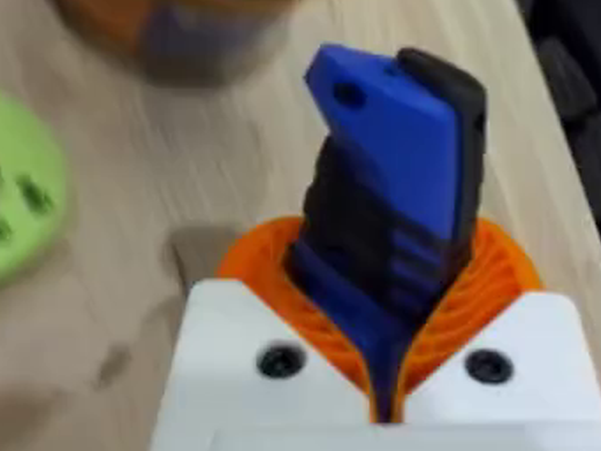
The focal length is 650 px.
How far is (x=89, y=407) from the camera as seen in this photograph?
296mm

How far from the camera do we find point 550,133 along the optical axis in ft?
1.562

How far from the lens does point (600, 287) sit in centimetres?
47.9

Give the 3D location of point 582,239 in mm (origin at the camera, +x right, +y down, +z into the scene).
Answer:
(214, 11, 476)

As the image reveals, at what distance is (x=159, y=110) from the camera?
331mm

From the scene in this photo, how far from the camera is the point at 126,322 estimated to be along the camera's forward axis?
308 mm

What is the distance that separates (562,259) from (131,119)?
1.043 feet

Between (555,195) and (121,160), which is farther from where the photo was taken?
(555,195)

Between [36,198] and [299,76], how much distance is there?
0.525 feet

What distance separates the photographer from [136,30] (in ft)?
1.023

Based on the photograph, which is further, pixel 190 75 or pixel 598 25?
pixel 598 25

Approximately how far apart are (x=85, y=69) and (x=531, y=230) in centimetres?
30.8

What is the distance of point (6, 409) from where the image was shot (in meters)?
0.281

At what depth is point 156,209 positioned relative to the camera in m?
0.323

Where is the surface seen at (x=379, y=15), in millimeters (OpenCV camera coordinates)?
(51, -137, 410)

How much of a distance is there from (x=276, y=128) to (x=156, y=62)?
0.072 metres

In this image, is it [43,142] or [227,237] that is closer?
[43,142]
